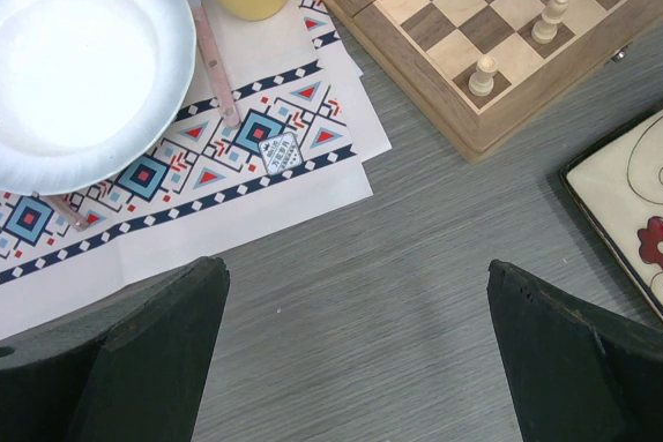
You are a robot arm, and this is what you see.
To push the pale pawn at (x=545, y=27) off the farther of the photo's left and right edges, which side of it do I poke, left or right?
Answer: right
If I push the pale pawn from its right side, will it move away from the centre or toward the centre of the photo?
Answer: toward the centre
